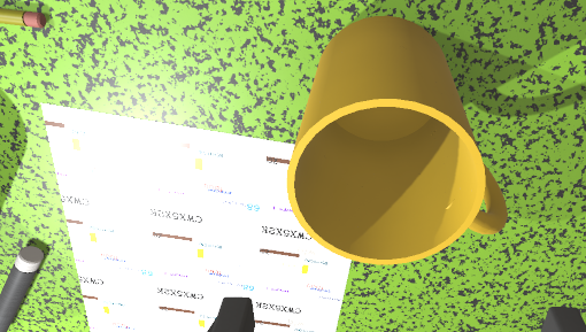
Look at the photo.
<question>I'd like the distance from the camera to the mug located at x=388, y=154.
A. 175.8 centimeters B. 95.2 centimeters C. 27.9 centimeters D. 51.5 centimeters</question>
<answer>C</answer>
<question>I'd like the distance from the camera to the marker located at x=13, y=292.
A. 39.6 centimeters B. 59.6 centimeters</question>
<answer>A</answer>
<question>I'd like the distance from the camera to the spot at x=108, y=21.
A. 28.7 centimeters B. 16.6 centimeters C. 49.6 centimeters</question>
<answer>A</answer>
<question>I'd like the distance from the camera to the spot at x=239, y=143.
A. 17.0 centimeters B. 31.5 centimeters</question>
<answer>B</answer>
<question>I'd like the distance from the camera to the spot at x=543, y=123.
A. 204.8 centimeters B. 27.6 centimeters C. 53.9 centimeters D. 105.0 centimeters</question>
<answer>B</answer>
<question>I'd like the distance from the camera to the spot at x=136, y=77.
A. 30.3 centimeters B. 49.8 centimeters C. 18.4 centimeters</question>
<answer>A</answer>
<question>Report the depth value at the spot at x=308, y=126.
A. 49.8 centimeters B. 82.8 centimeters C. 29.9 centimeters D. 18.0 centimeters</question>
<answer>D</answer>
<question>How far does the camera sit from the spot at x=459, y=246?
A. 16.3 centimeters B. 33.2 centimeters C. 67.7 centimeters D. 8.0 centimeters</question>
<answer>B</answer>
